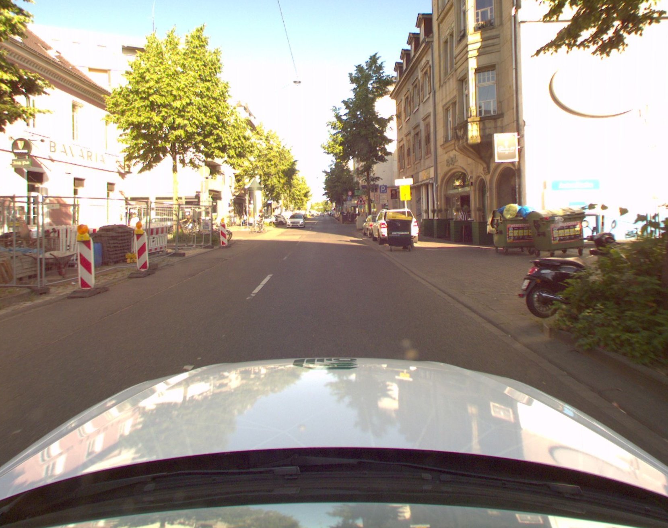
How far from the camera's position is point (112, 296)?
774cm

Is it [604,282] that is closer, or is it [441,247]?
[604,282]

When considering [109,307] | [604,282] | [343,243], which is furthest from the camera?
[343,243]

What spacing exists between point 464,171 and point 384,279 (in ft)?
40.4

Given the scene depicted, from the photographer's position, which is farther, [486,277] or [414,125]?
[414,125]

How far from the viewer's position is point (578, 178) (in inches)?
534

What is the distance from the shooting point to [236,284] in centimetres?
863

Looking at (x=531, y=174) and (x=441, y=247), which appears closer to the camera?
(x=531, y=174)

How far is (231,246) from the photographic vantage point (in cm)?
1939

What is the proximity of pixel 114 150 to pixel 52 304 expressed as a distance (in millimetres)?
18653

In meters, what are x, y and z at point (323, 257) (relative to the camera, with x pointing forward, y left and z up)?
(13.78, 0.37, 0.26)

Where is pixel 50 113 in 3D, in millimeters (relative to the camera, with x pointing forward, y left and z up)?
(7521, 5859, 3045)

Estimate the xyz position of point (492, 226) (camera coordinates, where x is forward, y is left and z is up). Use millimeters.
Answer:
(13790, -5527, 1353)

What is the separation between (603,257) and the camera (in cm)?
487

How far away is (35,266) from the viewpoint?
9496mm

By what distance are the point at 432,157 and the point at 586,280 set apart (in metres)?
21.0

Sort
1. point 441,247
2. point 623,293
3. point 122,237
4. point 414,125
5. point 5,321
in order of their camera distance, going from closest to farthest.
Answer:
point 623,293, point 5,321, point 122,237, point 441,247, point 414,125

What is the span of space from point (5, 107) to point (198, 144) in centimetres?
1274

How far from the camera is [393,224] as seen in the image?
15.4 m

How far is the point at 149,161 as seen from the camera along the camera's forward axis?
21.4 meters

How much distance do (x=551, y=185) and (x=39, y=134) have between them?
20.8 meters

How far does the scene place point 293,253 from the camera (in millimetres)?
15226

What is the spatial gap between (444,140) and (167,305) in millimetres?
19264
